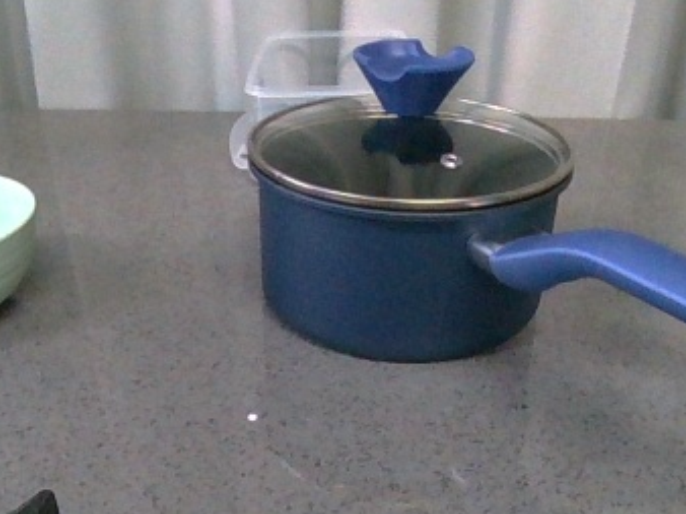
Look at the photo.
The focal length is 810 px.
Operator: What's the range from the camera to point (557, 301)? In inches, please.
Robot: Roughly 18.9 in
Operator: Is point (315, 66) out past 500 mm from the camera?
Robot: Yes
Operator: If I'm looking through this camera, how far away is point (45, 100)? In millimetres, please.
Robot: Roughly 827 mm
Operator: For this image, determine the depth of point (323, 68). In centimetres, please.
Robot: Roughly 80.8 cm
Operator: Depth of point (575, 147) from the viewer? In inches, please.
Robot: Roughly 29.2 in
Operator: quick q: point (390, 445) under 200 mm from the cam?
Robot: No
